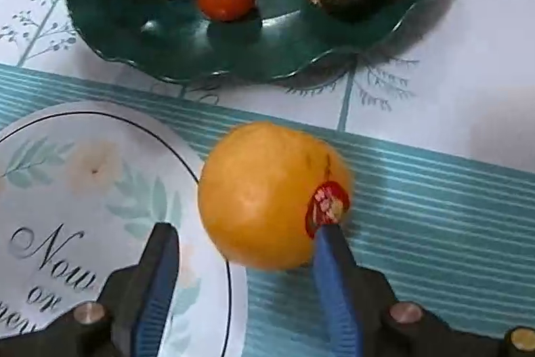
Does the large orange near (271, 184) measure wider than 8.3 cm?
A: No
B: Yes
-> A
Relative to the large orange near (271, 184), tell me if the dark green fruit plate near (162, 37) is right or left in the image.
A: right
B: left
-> B
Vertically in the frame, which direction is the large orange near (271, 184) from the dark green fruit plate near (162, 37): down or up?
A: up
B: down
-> B
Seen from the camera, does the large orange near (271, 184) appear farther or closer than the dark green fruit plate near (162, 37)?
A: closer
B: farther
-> A
